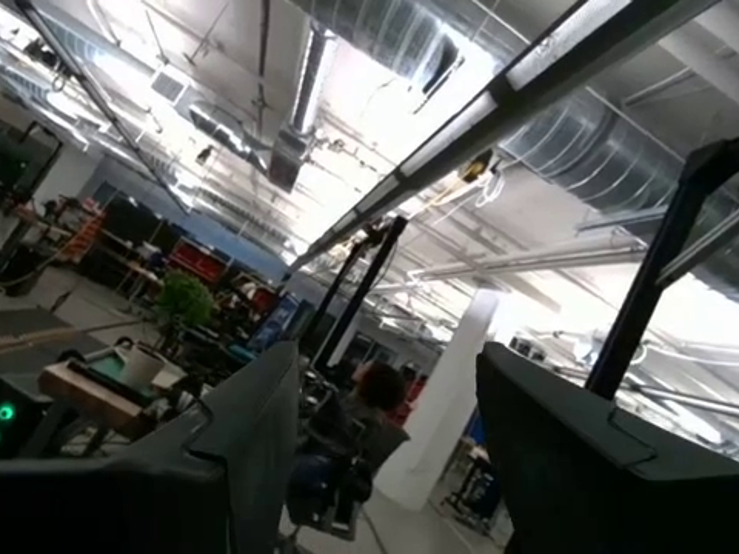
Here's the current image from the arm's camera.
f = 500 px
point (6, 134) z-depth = 5.12 metres
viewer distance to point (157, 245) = 5.68 metres
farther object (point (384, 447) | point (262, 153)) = point (262, 153)
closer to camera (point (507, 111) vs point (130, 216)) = point (507, 111)
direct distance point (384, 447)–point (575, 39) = 1.36 metres
